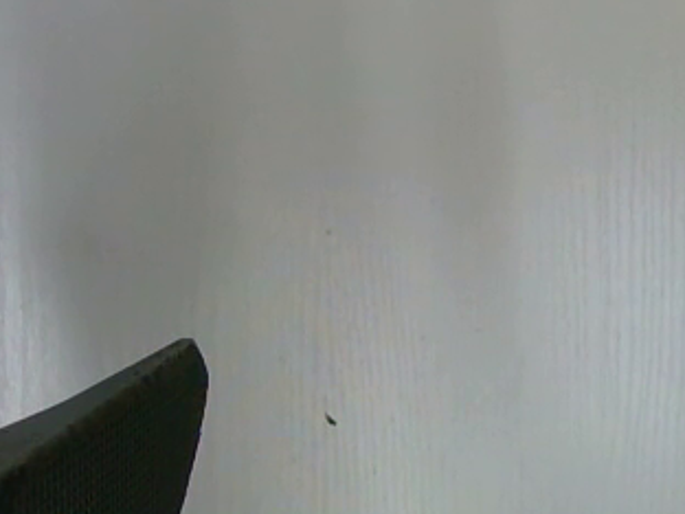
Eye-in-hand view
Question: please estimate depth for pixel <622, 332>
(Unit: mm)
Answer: 326 mm

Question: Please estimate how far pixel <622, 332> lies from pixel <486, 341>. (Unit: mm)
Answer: 59 mm

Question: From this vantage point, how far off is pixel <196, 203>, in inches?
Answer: 10.9 in

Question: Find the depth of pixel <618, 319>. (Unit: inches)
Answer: 12.8 in

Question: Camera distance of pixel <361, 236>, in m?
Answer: 0.293 m

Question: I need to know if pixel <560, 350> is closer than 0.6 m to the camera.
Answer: Yes

